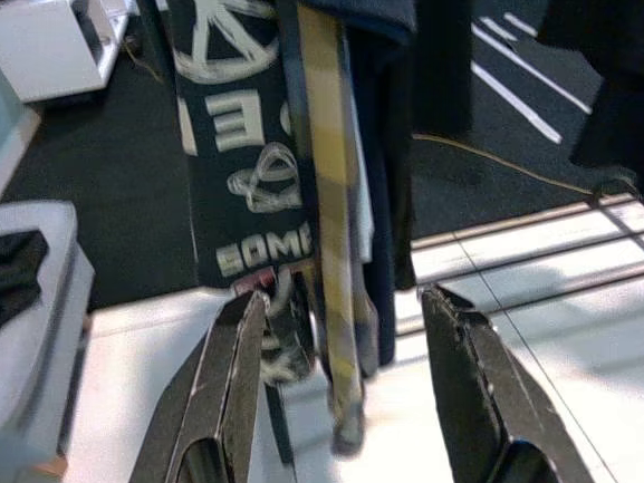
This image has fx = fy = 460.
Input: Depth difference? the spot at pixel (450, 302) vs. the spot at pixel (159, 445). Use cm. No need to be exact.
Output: Roughly 3 cm.
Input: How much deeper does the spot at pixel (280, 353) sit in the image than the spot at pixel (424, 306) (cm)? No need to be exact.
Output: Roughly 42 cm.
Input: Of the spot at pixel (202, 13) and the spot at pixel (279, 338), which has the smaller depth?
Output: The spot at pixel (202, 13).
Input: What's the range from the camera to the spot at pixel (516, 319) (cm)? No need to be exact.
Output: Roughly 97 cm.
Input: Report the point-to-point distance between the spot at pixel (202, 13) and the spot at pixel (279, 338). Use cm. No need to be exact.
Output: Roughly 35 cm.
